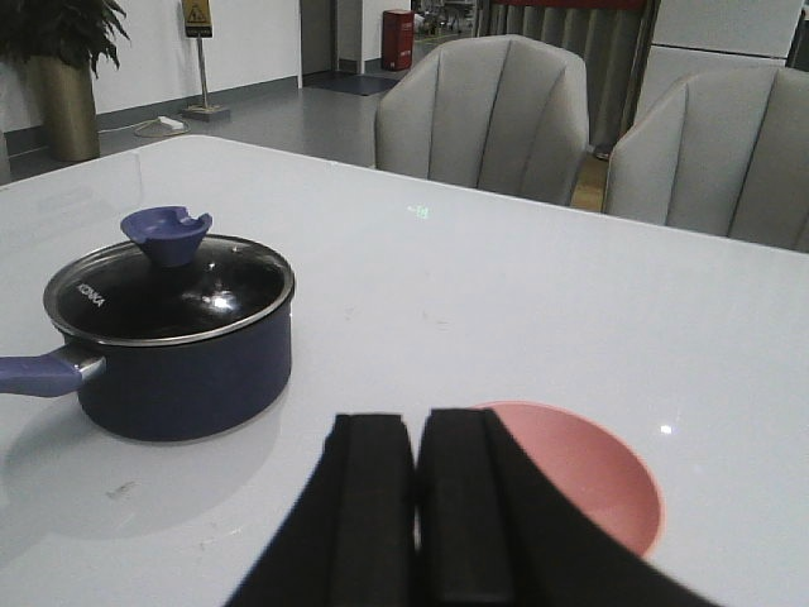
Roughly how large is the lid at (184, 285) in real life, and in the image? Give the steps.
Physical size ≈ 16.8 cm
Edge pixels: (50, 318), (285, 261)
Apparent size = √((285 − 50)² + (318 − 261)²) = 242 px
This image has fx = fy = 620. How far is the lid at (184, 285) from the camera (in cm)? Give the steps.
Depth = focal length × physical size / apparent size = 620 × 16.8 / 242 = 43.0 cm
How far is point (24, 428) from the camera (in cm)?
45.0
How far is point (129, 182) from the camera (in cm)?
91.7
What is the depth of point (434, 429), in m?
0.105
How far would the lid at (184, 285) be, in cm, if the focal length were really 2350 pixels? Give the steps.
Depth = focal length × physical size / apparent size = 2350 × 16.8 / 242 = 163.1 cm
